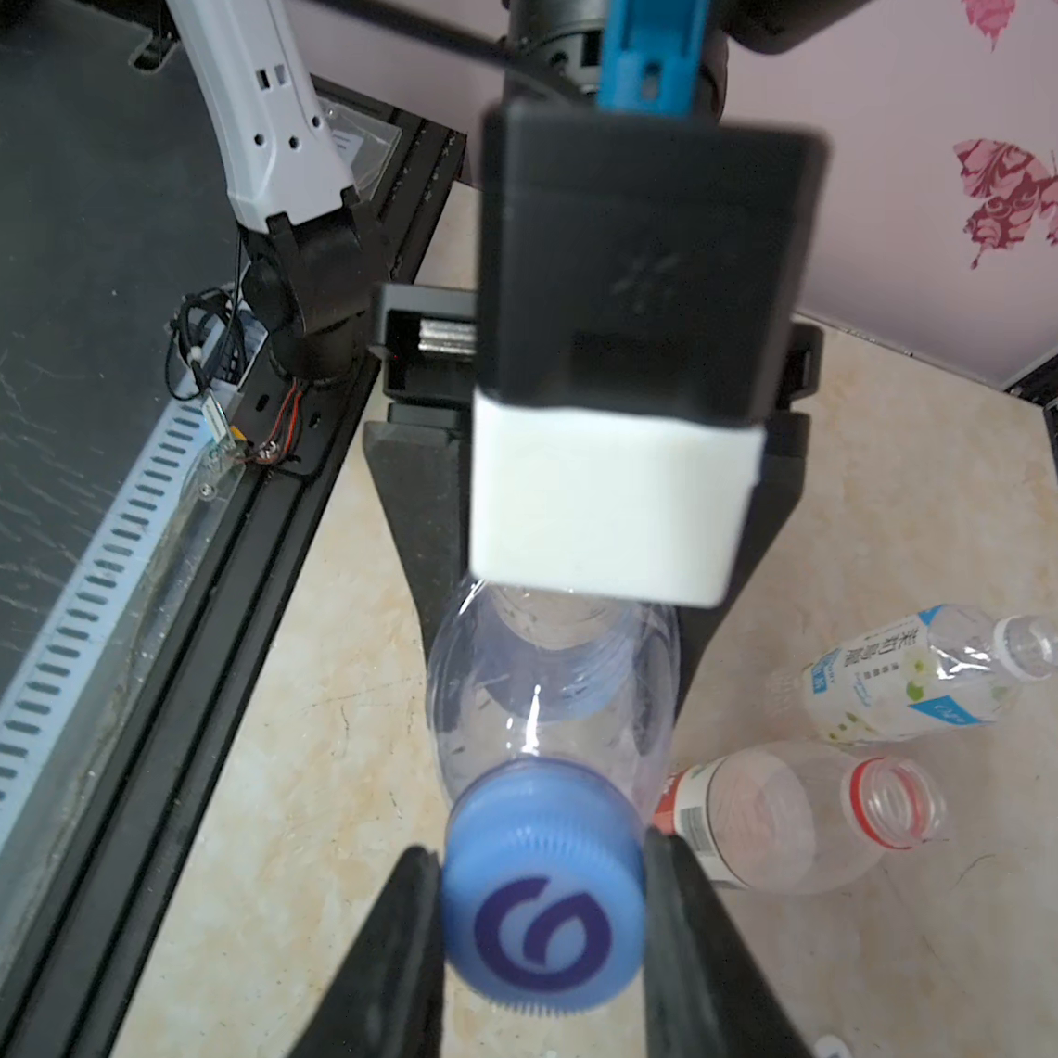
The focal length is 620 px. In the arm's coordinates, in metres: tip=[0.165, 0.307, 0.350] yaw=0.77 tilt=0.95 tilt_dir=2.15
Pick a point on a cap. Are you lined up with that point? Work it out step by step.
Cap: pixel (543, 872)
Going straight down, the gripper lands at: (541, 875)
Offset right in the image ≈ -0.004 m
Offset up in the image ≈ 0.001 m
Image right, in the arm's axes = (cos(yaw), sin(yaw)) = (cos(0.77), sin(0.77)) = (0.718, 0.696)
Image up, in the arm's axes = (-sin(yaw), cos(yaw)) = (-0.696, 0.718)
Move = offset right × image right + offset up × image up = -0.004 × (0.718, 0.696) + 0.001 × (-0.696, 0.718) = (-0.004, -0.002) m
Target = tip + move = (0.165, 0.307) + (-0.004, -0.002) = (0.161, 0.305) m
Length of the move = √((-0.004)² + (-0.002)²) = 0.004 m
Lined up (within 0.02 m)? 0.004 < 0.02, so yes
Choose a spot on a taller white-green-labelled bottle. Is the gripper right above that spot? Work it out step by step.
Taller white-green-labelled bottle: pixel (926, 674)
Going straight down, the gripper lands at: (541, 875)
Offset right in the image ≈ 0.262 m
Offset up in the image ≈ 0.086 m
Image right, in the arm's axes = (cos(yaw), sin(yaw)) = (cos(0.77), sin(0.77)) = (0.718, 0.696)
Image up, in the arm's axes = (-sin(yaw), cos(yaw)) = (-0.696, 0.718)
Move = offset right × image right + offset up × image up = 0.262 × (0.718, 0.696) + 0.086 × (-0.696, 0.718) = (0.128, 0.244) m
Target = tip + move = (0.165, 0.307) + (0.128, 0.244) = (0.293, 0.551) m
Length of the move = √(0.128² + 0.244²) = 0.276 m
Lined up (within 0.02 m)? 0.276 ≥ 0.02, so no
